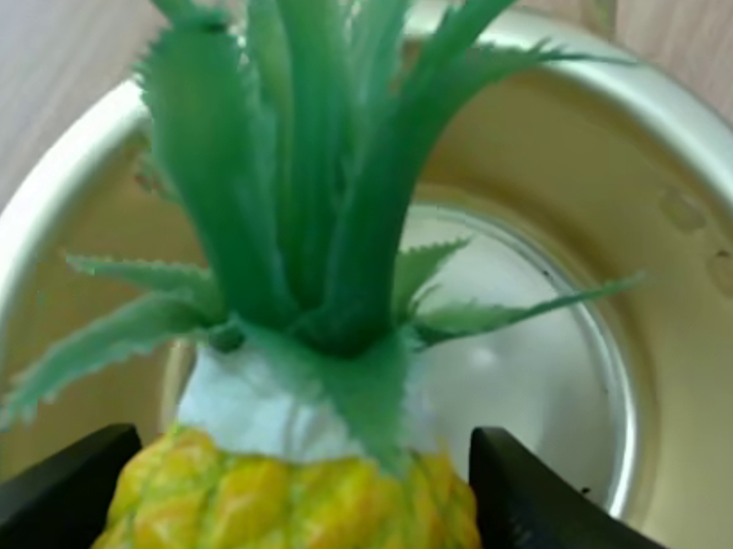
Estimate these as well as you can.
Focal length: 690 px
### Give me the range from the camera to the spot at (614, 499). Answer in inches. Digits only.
6.8

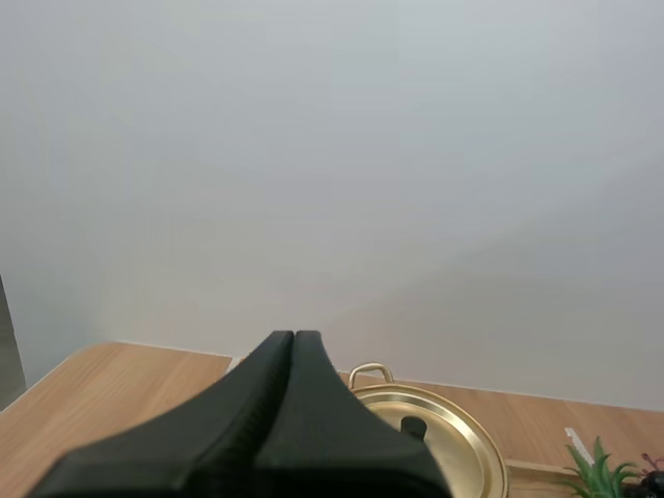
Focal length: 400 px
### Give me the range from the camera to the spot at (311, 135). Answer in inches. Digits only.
18.2

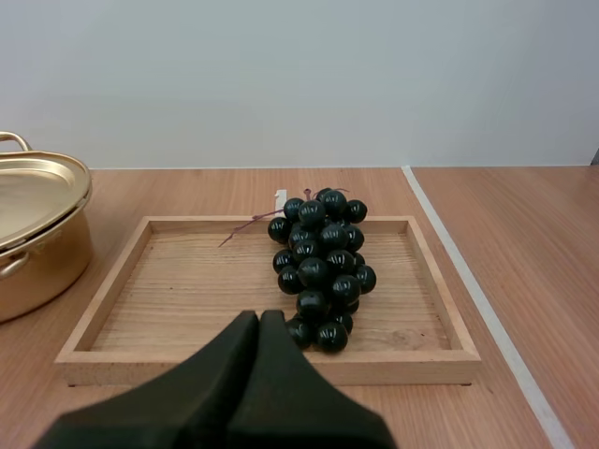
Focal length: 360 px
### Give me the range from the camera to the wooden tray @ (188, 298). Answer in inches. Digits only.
11.1

